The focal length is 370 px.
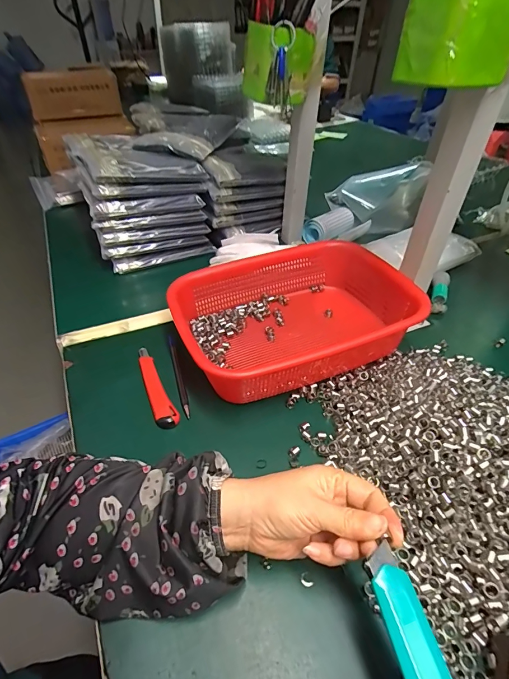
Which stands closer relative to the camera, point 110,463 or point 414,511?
point 110,463

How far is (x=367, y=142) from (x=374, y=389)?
4.564ft

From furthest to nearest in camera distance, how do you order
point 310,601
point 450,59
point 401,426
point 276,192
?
point 276,192, point 401,426, point 450,59, point 310,601

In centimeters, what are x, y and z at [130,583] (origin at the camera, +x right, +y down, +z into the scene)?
(-9.1, 17.6, 24.6)

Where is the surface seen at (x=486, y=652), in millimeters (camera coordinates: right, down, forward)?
(160, 218, 247)

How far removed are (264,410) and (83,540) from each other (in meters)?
0.222

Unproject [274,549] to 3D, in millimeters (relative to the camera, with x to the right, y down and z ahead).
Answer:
(13, 152, 254)

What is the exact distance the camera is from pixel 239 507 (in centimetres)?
25.5

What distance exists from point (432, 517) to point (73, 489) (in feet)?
0.966

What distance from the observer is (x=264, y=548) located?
0.830 feet

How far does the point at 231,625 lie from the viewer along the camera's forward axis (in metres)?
0.254

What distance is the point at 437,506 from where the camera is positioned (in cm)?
31.2

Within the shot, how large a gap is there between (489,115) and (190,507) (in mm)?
433

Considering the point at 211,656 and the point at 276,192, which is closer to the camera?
the point at 211,656

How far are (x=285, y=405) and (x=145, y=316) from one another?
0.259 m

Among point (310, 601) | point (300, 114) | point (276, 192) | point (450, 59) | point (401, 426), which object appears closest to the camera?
point (310, 601)

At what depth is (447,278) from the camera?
62.4 centimetres

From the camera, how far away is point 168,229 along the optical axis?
2.168 ft

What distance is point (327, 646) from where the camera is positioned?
0.806ft

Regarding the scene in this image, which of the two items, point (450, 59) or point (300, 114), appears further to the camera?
point (300, 114)

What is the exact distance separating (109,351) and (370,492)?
36.9 cm

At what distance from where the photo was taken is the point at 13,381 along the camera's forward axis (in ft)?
6.406

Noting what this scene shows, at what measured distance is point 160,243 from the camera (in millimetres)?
666
